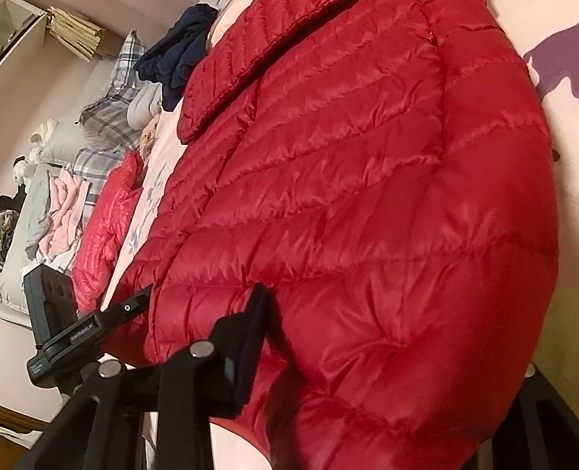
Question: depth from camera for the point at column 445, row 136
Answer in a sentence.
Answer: It's about 9 cm away.

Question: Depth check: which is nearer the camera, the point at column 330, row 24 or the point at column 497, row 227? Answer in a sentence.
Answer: The point at column 497, row 227 sits closer.

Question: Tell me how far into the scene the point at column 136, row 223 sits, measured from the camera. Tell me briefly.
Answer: 69 cm.

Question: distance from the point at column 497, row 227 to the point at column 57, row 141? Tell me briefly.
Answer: Straight line: 168 cm.

